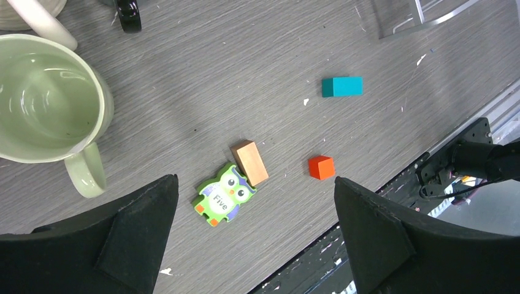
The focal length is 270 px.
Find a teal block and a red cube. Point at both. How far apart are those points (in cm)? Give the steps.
Teal block: pixel (342, 86), depth ≈ 35.3 cm
Red cube: pixel (321, 166), depth ≈ 35.7 cm
Gap across the image ≈ 11.2 cm
Depth gap = 35.7 - 35.3 = 0.4 cm
Total distance = √(gap across the image² + depth gap²) = √(11.2² + 0.4²) = 11.2 cm
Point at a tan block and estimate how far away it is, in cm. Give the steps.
Location: (249, 162)
Edge pixels: (240, 141), (259, 182)
Size in the image = √((259 - 240)² + (182 - 141)²) = 45 px
True size ≈ 5.5 cm
Distance = focal length · true size / size in the image = 270 · 5.5 / 45 = 33.0 cm
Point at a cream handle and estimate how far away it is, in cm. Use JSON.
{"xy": [40, 21], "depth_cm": 18.8}
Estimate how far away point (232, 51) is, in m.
0.316
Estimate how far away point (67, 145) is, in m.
0.249
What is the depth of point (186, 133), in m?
0.308
